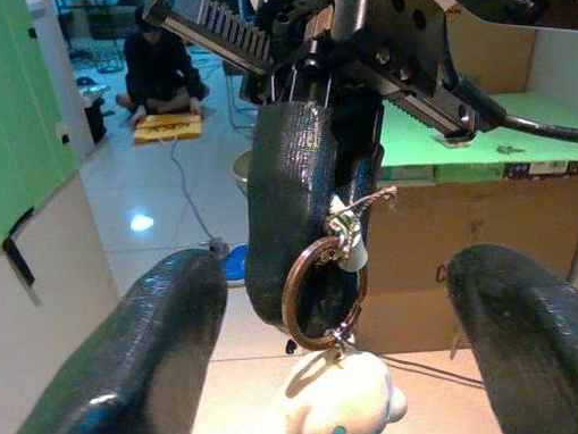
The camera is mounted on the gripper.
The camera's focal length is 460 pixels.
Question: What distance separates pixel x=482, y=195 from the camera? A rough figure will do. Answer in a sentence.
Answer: From the viewpoint of this photo, pixel x=482, y=195 is 38 inches away.

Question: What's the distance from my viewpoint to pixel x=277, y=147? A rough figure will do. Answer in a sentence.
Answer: The z-distance from the camera to pixel x=277, y=147 is 5 inches.

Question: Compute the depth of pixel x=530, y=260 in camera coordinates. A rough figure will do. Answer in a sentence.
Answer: The distance between the lens and pixel x=530, y=260 is 3 inches.

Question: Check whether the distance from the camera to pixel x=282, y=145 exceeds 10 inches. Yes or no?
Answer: no

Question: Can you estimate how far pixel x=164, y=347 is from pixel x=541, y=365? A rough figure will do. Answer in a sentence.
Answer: As the crow flies, pixel x=541, y=365 to pixel x=164, y=347 is 2 inches.

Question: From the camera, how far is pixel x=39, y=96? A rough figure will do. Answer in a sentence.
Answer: The camera depth at pixel x=39, y=96 is 32 inches.

